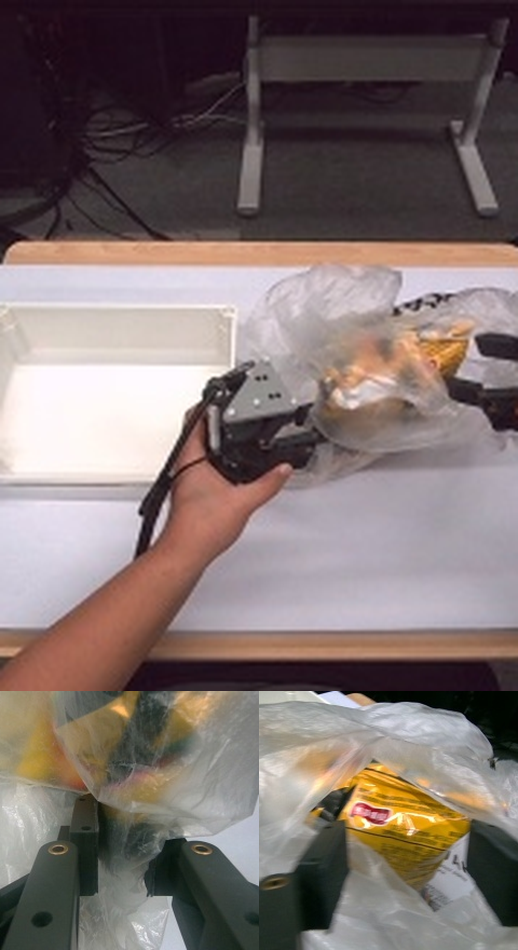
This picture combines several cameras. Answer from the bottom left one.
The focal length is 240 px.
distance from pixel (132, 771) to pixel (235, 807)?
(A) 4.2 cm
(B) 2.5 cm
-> A
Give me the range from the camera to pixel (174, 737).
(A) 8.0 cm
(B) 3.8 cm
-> A
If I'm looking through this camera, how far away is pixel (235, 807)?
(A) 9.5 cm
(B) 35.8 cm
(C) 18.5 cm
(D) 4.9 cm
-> A
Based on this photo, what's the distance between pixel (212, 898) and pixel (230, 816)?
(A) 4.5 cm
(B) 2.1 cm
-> A
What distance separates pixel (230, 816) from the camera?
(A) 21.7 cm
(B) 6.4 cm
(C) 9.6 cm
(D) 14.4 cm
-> C
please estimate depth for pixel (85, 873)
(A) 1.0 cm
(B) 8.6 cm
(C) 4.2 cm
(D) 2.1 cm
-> B
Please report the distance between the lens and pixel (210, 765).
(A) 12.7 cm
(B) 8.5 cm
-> B
